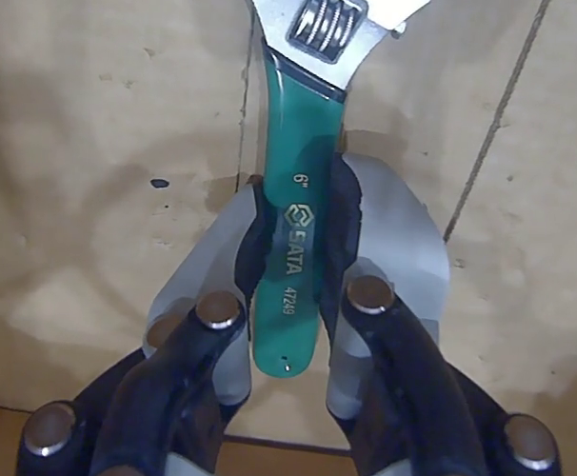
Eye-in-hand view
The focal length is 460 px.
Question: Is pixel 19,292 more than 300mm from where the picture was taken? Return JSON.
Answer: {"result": false}

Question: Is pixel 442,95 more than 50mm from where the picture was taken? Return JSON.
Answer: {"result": true}

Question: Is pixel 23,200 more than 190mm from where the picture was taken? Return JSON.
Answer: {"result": false}

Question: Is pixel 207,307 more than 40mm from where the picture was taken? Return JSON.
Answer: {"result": true}

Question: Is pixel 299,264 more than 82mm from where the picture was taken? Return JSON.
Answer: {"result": true}

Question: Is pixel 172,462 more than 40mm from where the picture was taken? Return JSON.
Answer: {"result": true}

